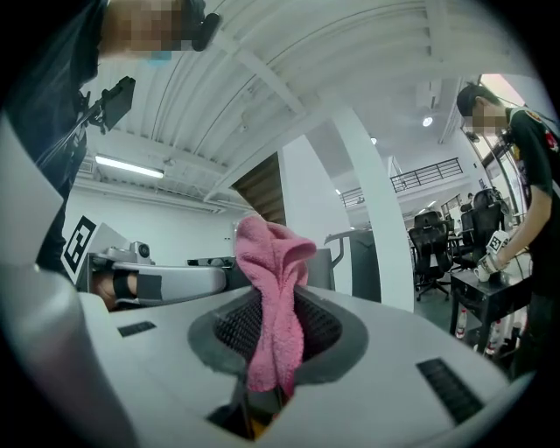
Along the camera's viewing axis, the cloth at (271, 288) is 0.09 m out.
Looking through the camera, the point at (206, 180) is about 2.74 m away.
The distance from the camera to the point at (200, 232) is 3.34 m.
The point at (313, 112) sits 1.26 m from the camera.
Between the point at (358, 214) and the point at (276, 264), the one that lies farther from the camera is the point at (358, 214).
